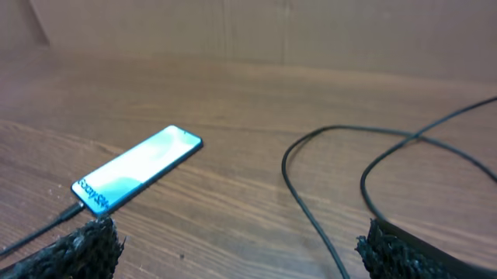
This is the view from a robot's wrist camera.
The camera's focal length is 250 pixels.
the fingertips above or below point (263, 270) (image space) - above
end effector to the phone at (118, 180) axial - 0.180 m
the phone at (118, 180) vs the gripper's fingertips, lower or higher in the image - higher
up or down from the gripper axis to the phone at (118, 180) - down
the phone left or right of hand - left
